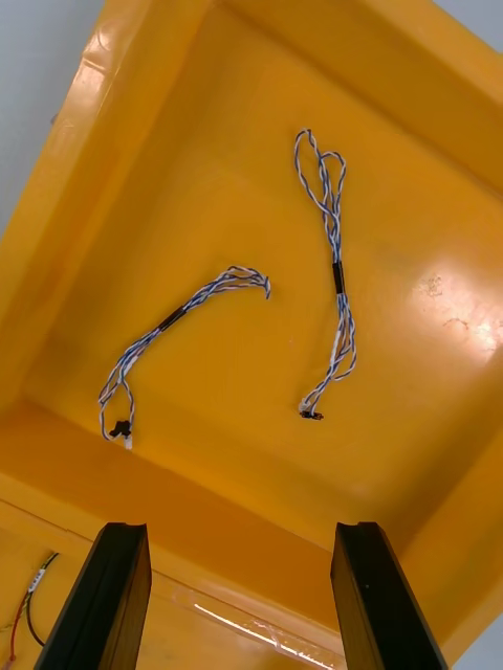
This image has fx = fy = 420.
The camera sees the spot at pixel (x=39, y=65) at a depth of 0.228m.
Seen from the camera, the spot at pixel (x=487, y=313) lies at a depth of 0.267m.
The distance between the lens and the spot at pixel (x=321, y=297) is 0.262m.
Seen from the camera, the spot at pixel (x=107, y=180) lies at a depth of 0.232m.
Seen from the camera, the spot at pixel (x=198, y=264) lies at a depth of 0.255m.
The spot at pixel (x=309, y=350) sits 0.270m from the camera.
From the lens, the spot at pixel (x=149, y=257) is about 0.254m away.
